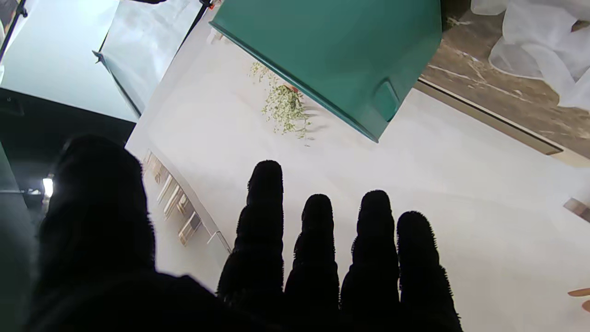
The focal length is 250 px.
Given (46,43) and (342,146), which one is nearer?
(342,146)

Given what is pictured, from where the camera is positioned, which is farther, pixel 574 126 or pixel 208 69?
pixel 208 69

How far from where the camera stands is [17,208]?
2046 mm

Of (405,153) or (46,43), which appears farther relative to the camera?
(46,43)

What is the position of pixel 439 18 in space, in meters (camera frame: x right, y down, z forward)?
(0.143, -0.154, 0.253)

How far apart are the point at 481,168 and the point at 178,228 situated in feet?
2.753

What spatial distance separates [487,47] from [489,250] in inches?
13.21

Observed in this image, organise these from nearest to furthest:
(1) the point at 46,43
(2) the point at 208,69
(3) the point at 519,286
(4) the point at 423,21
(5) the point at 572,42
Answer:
1. (5) the point at 572,42
2. (4) the point at 423,21
3. (3) the point at 519,286
4. (2) the point at 208,69
5. (1) the point at 46,43

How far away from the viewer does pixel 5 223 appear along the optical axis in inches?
75.75

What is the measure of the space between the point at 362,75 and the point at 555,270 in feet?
1.457

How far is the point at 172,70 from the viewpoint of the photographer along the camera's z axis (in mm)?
1072

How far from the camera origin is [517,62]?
23.7cm

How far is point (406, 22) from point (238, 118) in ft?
2.125

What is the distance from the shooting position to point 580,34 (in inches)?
6.16

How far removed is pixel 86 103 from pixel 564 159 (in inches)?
127.68

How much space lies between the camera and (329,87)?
0.217m

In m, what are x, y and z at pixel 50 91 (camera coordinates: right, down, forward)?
(-2.208, -0.698, 2.202)

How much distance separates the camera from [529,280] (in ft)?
1.283

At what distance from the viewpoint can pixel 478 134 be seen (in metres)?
0.475

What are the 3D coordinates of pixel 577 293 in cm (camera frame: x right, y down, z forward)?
(41.3, 18.3, 36.2)

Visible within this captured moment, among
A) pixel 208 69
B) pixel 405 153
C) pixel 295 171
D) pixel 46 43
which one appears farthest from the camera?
pixel 46 43

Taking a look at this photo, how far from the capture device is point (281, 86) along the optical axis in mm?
742

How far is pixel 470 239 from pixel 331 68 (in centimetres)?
41.4
